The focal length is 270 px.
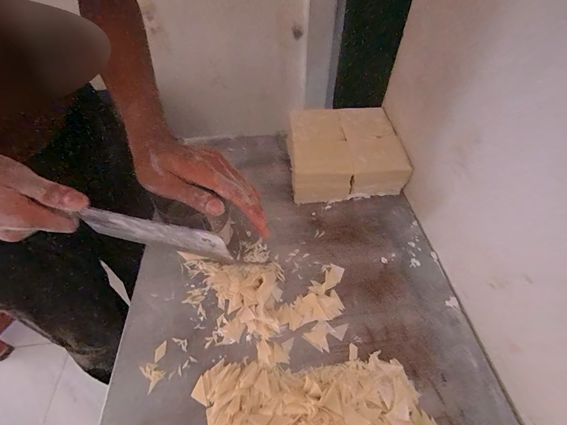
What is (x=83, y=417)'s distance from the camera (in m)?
0.841

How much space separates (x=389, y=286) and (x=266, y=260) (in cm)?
15.9

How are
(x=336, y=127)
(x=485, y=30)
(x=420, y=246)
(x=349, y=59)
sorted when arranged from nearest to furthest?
(x=485, y=30)
(x=420, y=246)
(x=336, y=127)
(x=349, y=59)

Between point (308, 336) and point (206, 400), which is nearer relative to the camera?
point (206, 400)

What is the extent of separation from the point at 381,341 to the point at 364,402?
0.065 m

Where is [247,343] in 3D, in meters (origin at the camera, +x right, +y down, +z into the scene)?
(-0.039, 0.144, 0.294)

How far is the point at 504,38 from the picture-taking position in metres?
0.214

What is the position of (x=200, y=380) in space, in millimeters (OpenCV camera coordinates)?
(-82, 168, 267)

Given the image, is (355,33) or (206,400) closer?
(206,400)

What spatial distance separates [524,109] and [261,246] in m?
0.297

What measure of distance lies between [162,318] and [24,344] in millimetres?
1094

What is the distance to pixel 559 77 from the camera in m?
0.143

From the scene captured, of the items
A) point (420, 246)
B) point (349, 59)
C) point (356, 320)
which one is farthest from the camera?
point (349, 59)

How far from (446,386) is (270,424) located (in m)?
0.175

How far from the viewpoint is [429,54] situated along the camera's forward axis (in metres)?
0.342

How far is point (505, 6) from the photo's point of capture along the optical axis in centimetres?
20.9

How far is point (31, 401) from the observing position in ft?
2.924

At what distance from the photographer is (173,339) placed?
293mm

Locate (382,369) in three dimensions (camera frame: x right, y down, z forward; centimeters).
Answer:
(10.0, 16.0, 27.2)

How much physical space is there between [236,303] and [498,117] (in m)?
0.321

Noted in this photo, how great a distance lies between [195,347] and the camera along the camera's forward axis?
0.289 m

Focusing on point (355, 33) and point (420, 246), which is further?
point (355, 33)

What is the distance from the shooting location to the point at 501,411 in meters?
0.250
